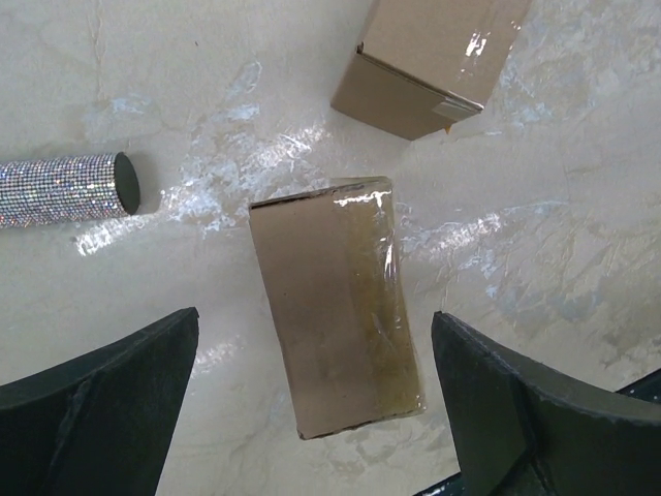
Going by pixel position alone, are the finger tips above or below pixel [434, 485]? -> above
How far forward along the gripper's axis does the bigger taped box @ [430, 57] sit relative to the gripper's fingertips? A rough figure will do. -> around 9 centimetres
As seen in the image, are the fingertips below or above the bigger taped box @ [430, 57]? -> below
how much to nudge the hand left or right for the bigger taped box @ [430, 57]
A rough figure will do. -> right by 5 centimetres
